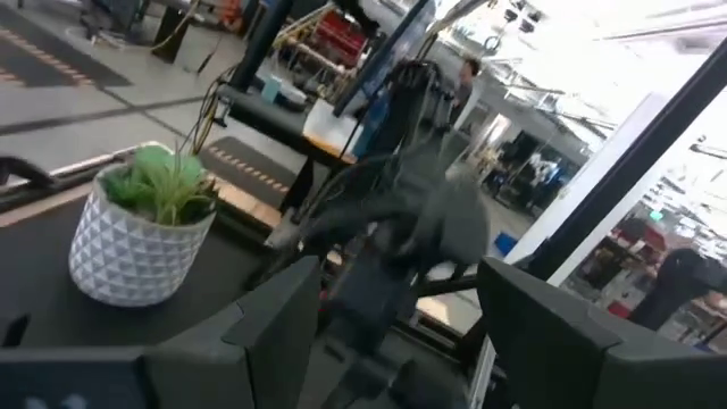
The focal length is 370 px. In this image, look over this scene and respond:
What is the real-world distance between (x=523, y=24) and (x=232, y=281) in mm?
5088

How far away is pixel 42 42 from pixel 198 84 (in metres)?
1.30

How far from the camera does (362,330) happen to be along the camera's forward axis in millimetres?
286

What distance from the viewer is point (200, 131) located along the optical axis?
103.3 centimetres

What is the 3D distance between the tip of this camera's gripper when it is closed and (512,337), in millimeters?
36

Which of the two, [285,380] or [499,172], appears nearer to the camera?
[285,380]

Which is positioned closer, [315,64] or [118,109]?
[118,109]

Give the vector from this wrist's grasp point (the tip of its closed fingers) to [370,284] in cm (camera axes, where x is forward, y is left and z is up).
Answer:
(18.6, 0.7, -4.2)

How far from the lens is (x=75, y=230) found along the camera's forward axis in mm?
479

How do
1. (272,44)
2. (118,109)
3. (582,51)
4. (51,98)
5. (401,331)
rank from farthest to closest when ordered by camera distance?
(582,51) > (118,109) > (51,98) > (272,44) > (401,331)

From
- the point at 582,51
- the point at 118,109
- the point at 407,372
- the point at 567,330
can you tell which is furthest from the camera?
the point at 582,51

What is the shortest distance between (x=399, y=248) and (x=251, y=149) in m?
3.14

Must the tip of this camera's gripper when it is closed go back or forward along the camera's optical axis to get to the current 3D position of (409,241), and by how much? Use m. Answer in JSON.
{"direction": "forward", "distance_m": 0.178}

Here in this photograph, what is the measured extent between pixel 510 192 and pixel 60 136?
4911mm

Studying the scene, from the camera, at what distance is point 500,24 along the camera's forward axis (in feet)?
15.11

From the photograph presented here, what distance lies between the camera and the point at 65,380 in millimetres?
36

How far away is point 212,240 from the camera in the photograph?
61.6 centimetres

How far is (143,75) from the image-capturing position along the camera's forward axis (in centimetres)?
323.5

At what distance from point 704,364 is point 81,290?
1.724ft

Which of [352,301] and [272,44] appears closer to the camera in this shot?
[352,301]

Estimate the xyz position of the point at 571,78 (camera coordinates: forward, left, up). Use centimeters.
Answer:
(463.4, -260.4, 163.7)

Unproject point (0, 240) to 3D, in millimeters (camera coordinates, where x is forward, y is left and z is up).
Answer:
(413, 414, -37)

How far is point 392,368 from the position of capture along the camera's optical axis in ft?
0.92

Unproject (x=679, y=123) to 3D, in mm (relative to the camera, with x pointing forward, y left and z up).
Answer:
(541, -465, 126)

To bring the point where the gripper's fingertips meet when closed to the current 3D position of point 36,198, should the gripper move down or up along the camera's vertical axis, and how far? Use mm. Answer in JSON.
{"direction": "up", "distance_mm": 32}

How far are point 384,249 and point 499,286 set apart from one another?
216 mm

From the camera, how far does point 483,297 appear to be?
0.331 feet
